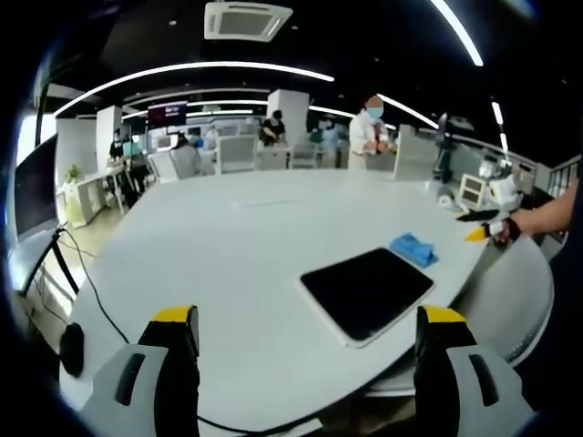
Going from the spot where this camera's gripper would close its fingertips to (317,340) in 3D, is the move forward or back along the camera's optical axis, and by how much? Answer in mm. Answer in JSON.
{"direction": "forward", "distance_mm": 95}

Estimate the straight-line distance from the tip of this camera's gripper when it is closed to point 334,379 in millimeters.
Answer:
142

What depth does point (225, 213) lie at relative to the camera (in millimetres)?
573

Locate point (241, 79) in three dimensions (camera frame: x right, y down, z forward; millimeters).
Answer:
(-1517, -3610, 3767)

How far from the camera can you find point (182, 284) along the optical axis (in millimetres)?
283

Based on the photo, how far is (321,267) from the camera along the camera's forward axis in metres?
0.37

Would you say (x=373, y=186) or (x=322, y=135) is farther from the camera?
(x=322, y=135)

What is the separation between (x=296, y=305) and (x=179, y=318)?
8.56 inches

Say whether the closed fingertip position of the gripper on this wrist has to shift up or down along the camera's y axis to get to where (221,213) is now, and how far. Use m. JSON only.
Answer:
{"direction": "up", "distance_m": 0.077}

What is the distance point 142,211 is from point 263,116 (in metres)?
5.10

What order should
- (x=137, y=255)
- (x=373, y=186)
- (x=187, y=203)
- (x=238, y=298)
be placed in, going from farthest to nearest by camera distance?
1. (x=373, y=186)
2. (x=187, y=203)
3. (x=137, y=255)
4. (x=238, y=298)

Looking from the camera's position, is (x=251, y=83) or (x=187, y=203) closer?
(x=187, y=203)

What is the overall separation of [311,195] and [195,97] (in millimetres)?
5188

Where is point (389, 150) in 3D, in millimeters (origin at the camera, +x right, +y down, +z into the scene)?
(846, -687, 1644)

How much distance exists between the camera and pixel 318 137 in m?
3.81

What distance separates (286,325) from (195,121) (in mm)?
5412

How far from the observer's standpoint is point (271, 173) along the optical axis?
1.18 metres

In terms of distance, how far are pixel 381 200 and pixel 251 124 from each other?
4393mm

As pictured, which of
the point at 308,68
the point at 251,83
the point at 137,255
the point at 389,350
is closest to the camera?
the point at 389,350

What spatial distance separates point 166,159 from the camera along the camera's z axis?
1623mm

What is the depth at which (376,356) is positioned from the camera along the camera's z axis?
19.0cm

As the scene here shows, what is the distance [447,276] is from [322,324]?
1.020 ft

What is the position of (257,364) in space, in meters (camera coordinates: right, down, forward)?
(-0.052, 0.168, 0.179)

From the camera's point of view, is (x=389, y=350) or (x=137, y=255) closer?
(x=389, y=350)

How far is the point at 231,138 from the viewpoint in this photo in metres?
1.81

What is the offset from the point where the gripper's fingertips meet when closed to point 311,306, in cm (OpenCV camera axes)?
(1.8, 7.7, 15.0)

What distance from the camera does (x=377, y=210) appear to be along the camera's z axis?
0.68m
